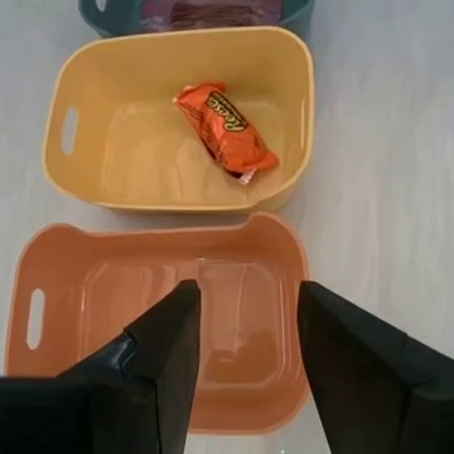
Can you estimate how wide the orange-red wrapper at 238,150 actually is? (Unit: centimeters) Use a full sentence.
The estimated width of the orange-red wrapper at 238,150 is 3 centimeters.
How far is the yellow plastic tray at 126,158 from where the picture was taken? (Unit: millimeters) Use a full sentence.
The z-distance from the camera to the yellow plastic tray at 126,158 is 291 millimeters.
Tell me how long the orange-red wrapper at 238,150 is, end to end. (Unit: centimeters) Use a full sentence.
The longest measurement of the orange-red wrapper at 238,150 is around 7 centimeters.
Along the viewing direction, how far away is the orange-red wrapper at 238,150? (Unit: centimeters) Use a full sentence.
Looking through the camera, the orange-red wrapper at 238,150 is about 26 centimeters away.
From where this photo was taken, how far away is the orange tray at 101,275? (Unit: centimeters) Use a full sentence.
In this image, the depth of the orange tray at 101,275 is roughly 27 centimeters.
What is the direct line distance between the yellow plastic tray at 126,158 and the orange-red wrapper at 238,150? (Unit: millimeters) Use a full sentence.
In the real scene, the yellow plastic tray at 126,158 and the orange-red wrapper at 238,150 are separated by 83 millimeters, point to point.
